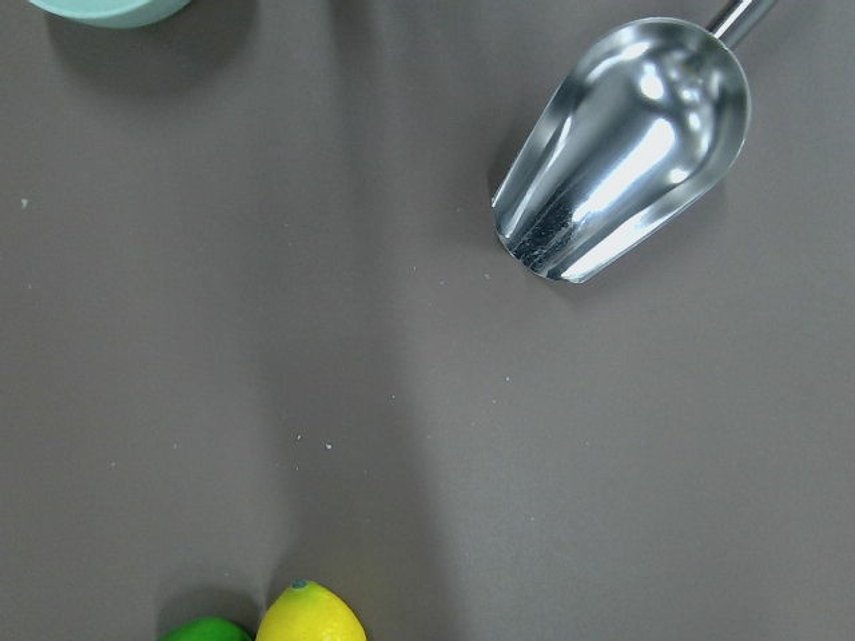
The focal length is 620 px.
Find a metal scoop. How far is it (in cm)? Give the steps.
Pixel: (643, 127)
Edges: (573, 70), (713, 184)
Size in pixels = √((713 - 573)² + (184 - 70)²) = 181 px
Physical size ≈ 9.8 cm
Depth = focal length × physical size / size in pixels = 620 × 9.8 / 181 = 33.6 cm
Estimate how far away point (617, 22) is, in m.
0.361
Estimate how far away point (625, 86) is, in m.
0.338
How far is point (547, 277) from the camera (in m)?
0.361
